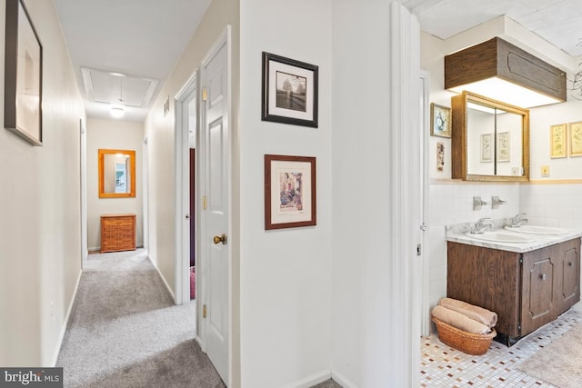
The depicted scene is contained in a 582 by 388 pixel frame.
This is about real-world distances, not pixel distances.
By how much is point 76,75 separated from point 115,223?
2.93 metres

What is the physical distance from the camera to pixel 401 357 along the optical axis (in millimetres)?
1555

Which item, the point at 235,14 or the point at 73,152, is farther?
the point at 73,152

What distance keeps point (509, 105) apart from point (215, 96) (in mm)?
3003

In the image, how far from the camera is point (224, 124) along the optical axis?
190 cm

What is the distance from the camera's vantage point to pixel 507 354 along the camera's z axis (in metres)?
2.28

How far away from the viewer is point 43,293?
70.6 inches

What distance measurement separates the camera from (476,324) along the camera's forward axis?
7.45ft

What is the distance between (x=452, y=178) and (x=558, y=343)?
1.55m

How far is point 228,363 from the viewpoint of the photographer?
1817mm

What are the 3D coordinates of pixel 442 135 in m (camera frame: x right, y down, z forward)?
(1.31, -0.50, 2.62)

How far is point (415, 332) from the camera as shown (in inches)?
61.8

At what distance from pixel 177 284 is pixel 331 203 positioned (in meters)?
2.07

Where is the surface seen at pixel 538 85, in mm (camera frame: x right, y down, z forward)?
(2239, -978, 2746)

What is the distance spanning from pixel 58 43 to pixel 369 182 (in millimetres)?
2678

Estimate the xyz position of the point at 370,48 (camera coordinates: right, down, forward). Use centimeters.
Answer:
(45, -82, 171)

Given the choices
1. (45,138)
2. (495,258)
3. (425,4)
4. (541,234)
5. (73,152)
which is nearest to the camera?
(425,4)

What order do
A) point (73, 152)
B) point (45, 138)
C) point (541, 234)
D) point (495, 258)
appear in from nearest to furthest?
point (45, 138) < point (495, 258) < point (541, 234) < point (73, 152)

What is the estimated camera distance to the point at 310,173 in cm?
192

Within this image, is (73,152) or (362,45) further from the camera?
(73,152)

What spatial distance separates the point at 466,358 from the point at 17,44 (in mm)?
3169

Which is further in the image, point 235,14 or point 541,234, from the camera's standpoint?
point 541,234

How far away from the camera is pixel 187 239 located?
325cm
